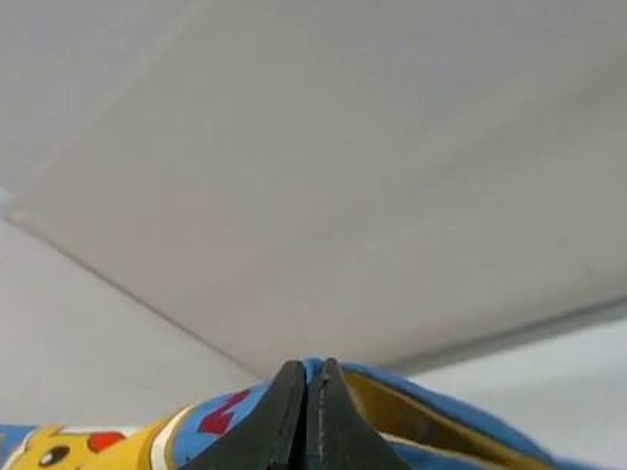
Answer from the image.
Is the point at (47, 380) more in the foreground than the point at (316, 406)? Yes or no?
No.
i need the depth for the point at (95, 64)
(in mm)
672 mm.
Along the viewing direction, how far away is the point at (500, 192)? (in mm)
662 mm.
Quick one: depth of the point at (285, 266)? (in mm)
841 mm.
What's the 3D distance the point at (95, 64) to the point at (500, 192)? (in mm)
450 mm.
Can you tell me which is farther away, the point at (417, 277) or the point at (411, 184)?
The point at (417, 277).
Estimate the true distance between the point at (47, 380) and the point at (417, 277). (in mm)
544 mm.
